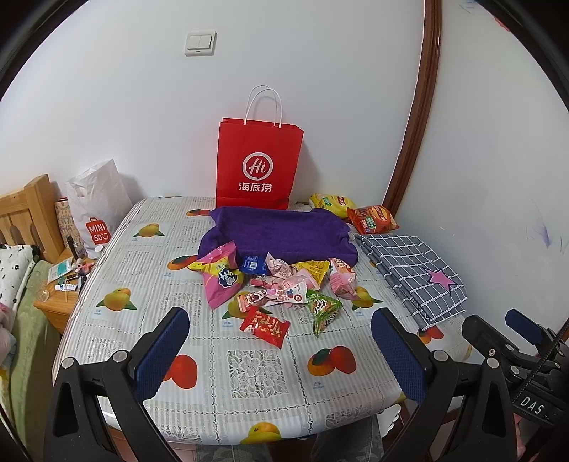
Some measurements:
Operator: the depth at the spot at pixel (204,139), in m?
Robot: Its depth is about 0.599 meters.
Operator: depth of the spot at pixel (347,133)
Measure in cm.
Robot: Roughly 67.1 centimeters from the viewpoint.
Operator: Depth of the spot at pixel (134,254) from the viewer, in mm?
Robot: It's 423 millimeters away.
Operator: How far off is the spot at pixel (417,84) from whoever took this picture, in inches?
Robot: Maybe 21.6 inches.
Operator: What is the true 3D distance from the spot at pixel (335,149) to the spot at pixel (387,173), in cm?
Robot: Best guess: 27.5 centimeters.
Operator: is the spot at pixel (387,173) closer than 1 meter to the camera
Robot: yes
